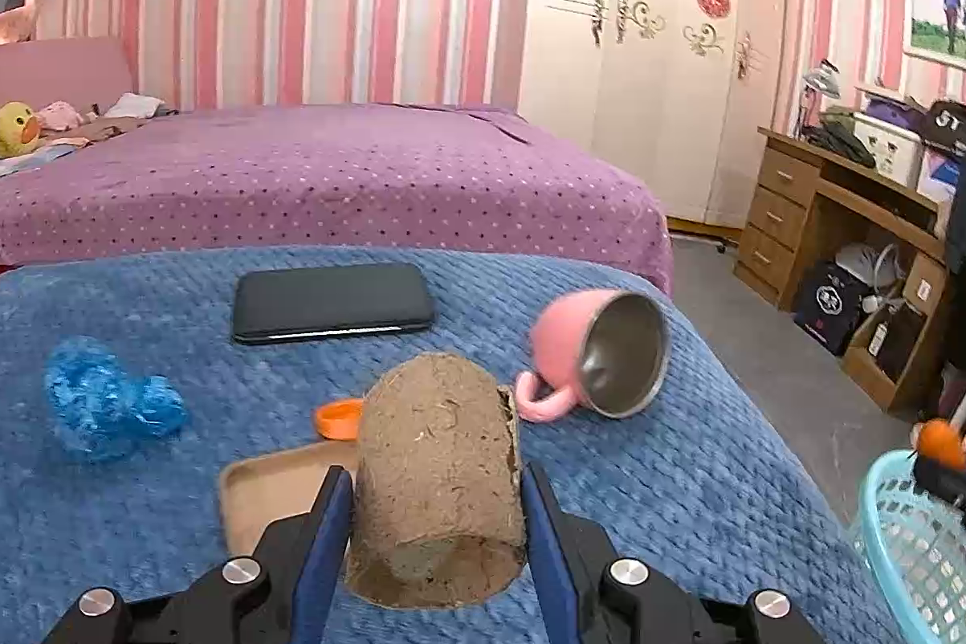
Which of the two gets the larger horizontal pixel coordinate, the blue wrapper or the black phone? the black phone
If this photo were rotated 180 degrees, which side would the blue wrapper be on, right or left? right
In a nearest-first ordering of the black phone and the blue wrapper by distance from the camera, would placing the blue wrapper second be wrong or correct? wrong
